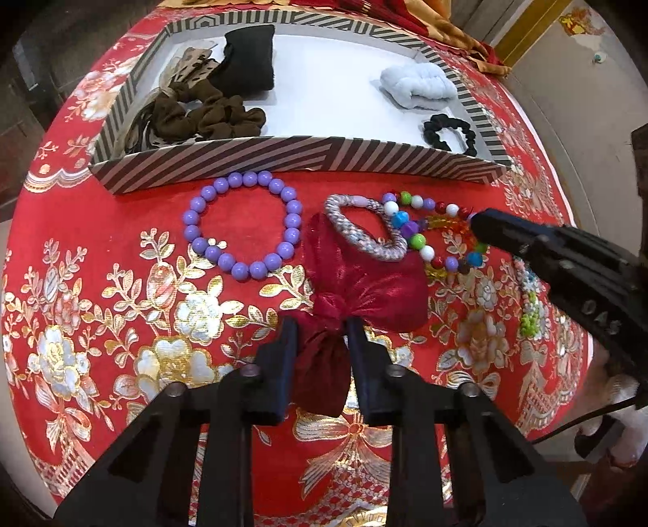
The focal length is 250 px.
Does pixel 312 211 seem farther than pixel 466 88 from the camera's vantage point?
No

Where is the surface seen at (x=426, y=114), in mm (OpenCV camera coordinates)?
(109, -155, 207)

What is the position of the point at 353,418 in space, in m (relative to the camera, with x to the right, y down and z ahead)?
(0.019, 0.090, 0.126)

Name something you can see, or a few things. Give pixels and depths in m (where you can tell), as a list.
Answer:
- striped tray (283,154): 0.131 m
- purple bead bracelet (243,223)
- silver-pink woven bracelet (364,227)
- dark red satin pouch (364,283): 0.121 m
- amber bead bracelet (449,227)

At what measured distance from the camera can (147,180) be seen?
120mm

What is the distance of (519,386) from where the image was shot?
0.159 metres

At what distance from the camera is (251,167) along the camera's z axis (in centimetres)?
13.7

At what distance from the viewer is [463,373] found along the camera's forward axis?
0.487 ft

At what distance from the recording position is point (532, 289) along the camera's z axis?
17.4cm

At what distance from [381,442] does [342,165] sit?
18.0 cm

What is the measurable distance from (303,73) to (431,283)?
0.213 m

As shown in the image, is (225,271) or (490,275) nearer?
(225,271)

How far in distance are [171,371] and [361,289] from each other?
0.112m

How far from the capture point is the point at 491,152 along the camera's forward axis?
188 mm

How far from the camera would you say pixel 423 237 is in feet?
0.467

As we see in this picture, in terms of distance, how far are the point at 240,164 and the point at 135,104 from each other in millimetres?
127

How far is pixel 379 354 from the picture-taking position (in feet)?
0.296

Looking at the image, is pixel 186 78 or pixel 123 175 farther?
pixel 186 78
